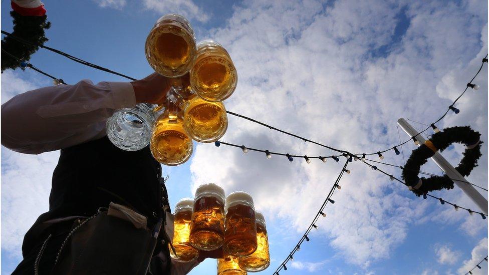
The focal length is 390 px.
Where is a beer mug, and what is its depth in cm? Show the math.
Position in the image: (208, 218)
Edges: (205, 250), (210, 183)
Span in the image = sqrt((210 - 205)**2 + (250 - 183)**2) = 67 px
Actual span ~ 20.9 cm
Distance = focal length * actual span / span in the image = 390 * 20.9 / 67 = 121.7 cm
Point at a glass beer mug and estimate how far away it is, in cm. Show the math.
Position in the image: (240, 225)
Edges: (239, 192), (240, 256)
Span in the image = sqrt((240 - 239)**2 + (256 - 192)**2) = 64 px
Actual span ~ 20.4 cm
Distance = focal length * actual span / span in the image = 390 * 20.4 / 64 = 124.3 cm
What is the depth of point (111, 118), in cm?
98.8
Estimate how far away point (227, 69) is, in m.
0.93
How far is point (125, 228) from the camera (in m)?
0.92
